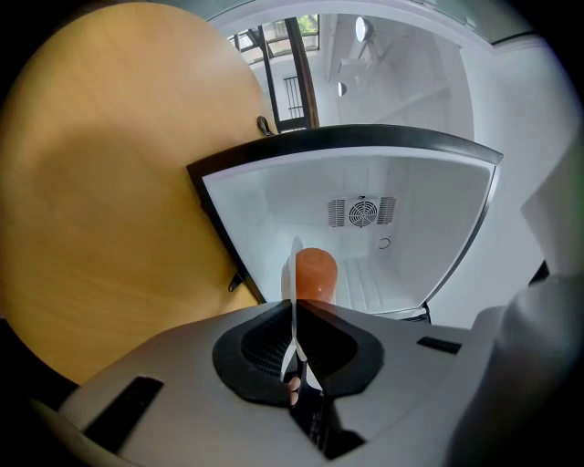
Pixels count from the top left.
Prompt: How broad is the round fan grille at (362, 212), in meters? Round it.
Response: Around 0.08 m.

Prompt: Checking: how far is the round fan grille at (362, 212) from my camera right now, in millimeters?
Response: Around 365 mm.

